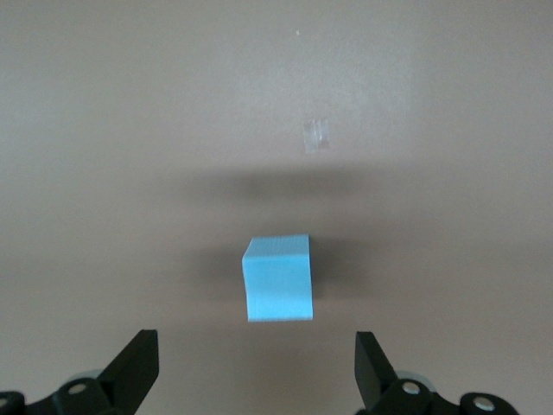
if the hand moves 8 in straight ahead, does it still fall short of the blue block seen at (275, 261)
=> no
